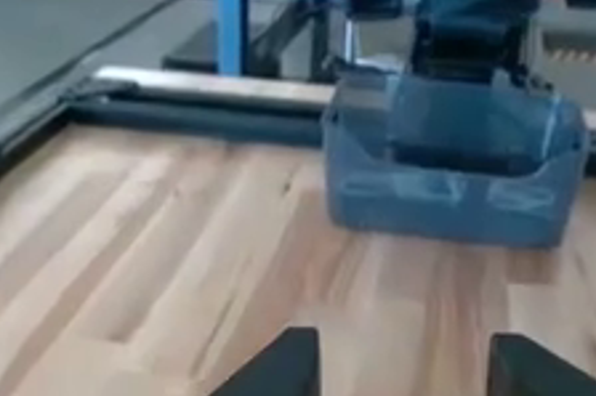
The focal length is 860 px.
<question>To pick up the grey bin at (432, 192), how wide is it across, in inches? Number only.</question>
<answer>7.4</answer>
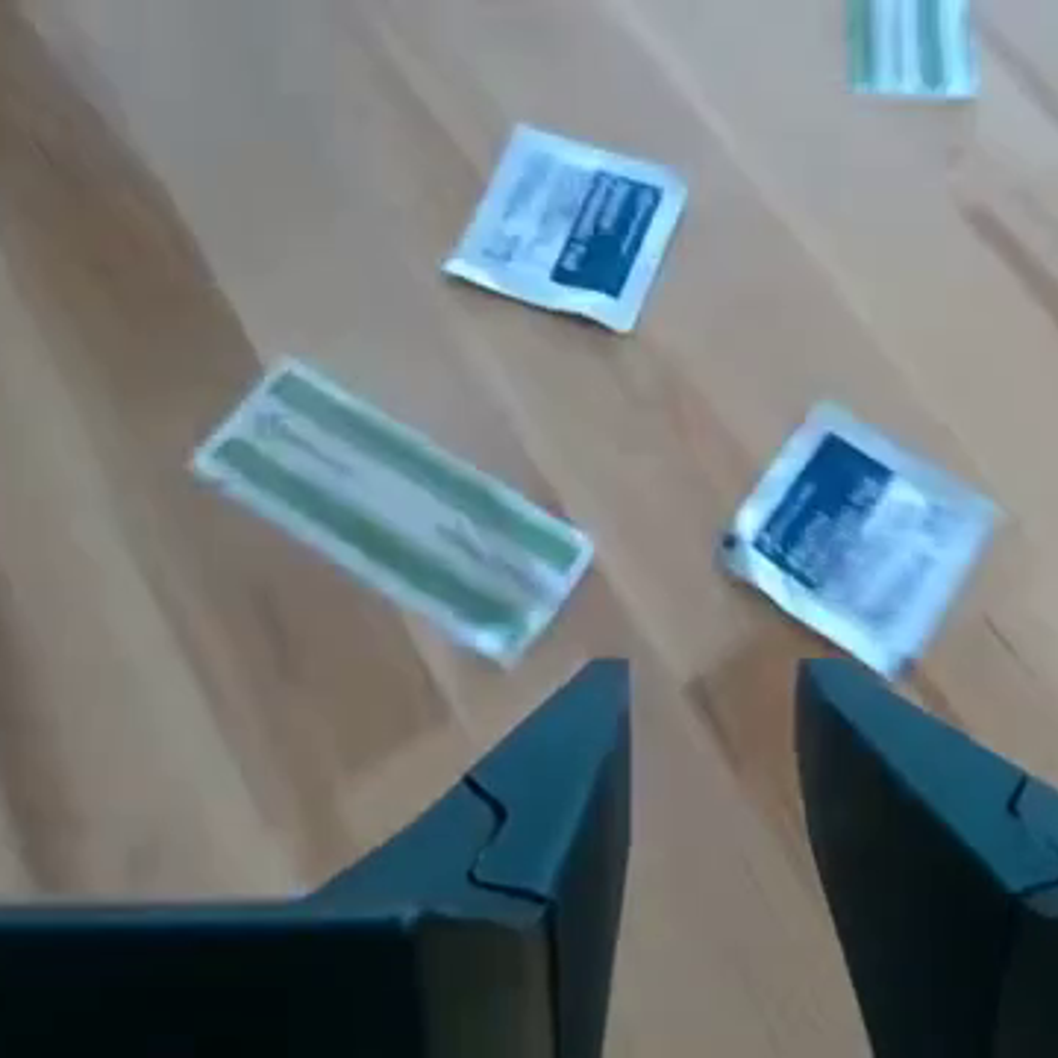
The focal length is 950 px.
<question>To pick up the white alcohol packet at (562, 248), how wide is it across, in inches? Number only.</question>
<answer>1.9</answer>
